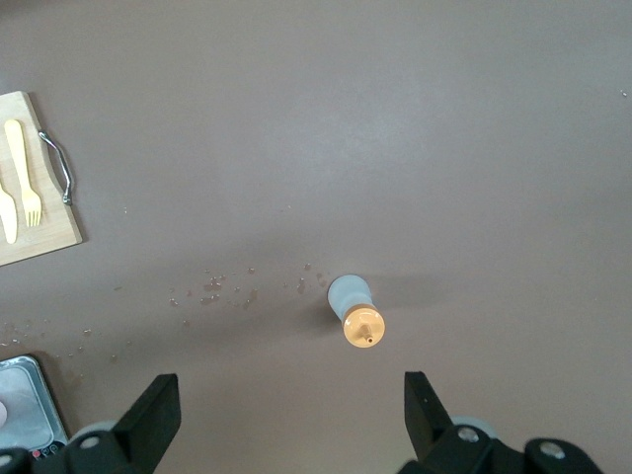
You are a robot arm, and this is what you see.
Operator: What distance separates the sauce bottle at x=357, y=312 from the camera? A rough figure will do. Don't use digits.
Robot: forty-nine centimetres
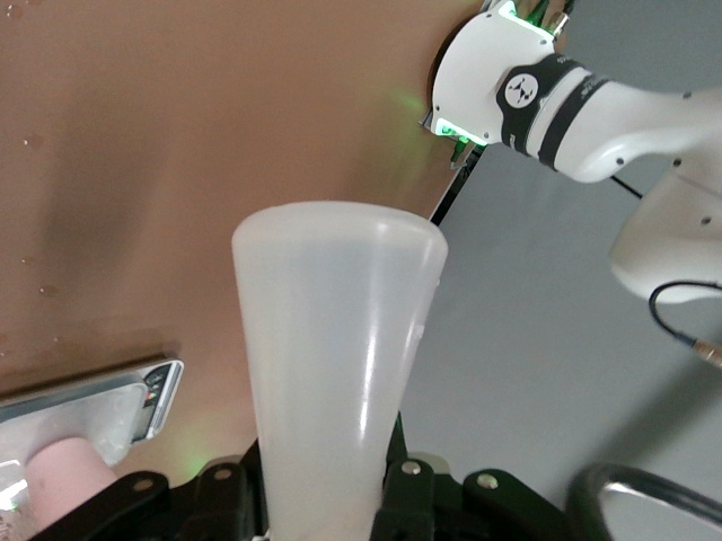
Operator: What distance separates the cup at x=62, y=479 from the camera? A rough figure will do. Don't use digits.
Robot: forty centimetres
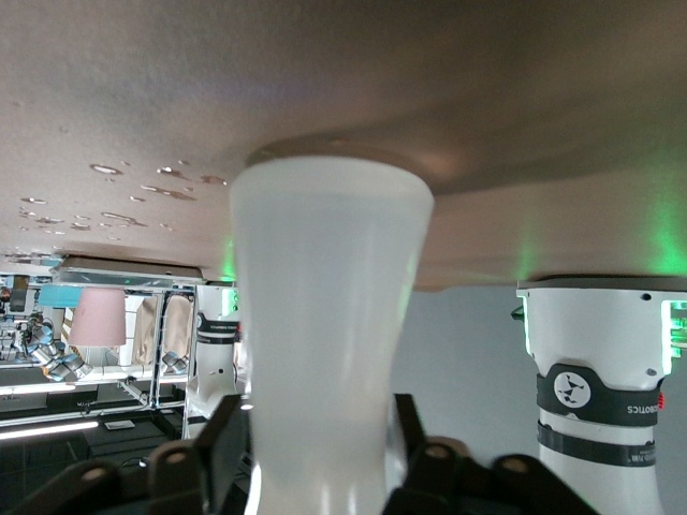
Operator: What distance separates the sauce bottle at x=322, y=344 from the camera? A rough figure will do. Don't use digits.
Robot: twelve centimetres
